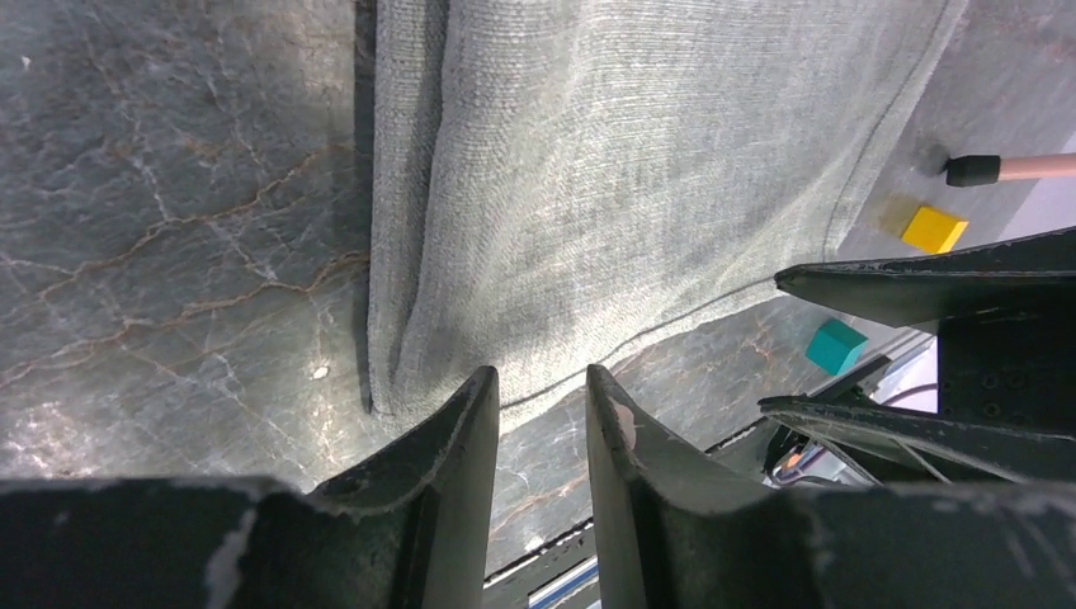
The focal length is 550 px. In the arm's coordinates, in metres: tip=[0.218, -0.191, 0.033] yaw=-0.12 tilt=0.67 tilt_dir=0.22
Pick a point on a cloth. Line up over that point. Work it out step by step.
Cloth: pixel (633, 146)
Where the gripper would land: (504, 340)
Offset right in the image ≈ 0.049 m
Offset up in the image ≈ 0.045 m
Image right, in the arm's axes = (cos(yaw), sin(yaw)) = (cos(-0.12), sin(-0.12)) = (0.993, -0.120)
Image up, in the arm's axes = (-sin(yaw), cos(yaw)) = (0.120, 0.993)
Move = offset right × image right + offset up × image up = 0.049 × (0.993, -0.120) + 0.045 × (0.120, 0.993) = (0.054, 0.039) m
Target = tip + move = (0.218, -0.191) + (0.054, 0.039) = (0.272, -0.152) m
Distance to move = √(0.054² + 0.039²) = 0.067 m
Lined up before moving (within 0.02 m)? 0.067 ≥ 0.02, so no
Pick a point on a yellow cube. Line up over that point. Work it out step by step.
Yellow cube: pixel (931, 234)
Where the gripper would land: (504, 340)
Offset right in the image ≈ 0.334 m
Offset up in the image ≈ -0.084 m, after correcting for the viewing angle (in raw pixels, the point is above the landing spot)
Image right, in the arm's axes = (cos(yaw), sin(yaw)) = (cos(-0.12), sin(-0.12)) = (0.993, -0.120)
Image up, in the arm's axes = (-sin(yaw), cos(yaw)) = (0.120, 0.993)
Move = offset right × image right + offset up × image up = 0.334 × (0.993, -0.120) + (-0.084) × (0.120, 0.993) = (0.322, -0.123) m
Target = tip + move = (0.218, -0.191) + (0.322, -0.123) = (0.540, -0.314) m
Distance to move = √(0.322² + (-0.123)²) = 0.345 m
Lined up before moving (within 0.02 m)? 0.345 ≥ 0.02, so no
